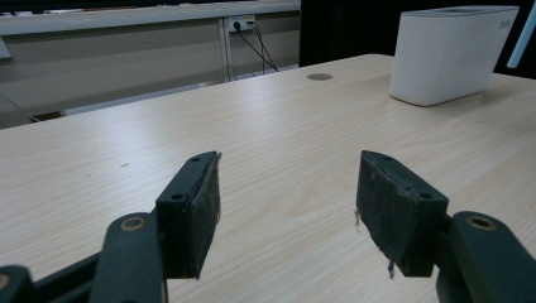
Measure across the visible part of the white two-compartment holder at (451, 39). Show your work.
True size ≈ 14.2 cm
Opposite edges: (396, 53), (497, 57)
Size in pixels = √((497 - 396)² + (57 - 53)²) = 101 px
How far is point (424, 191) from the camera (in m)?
0.072
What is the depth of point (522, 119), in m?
0.327
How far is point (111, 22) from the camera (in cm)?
123.6
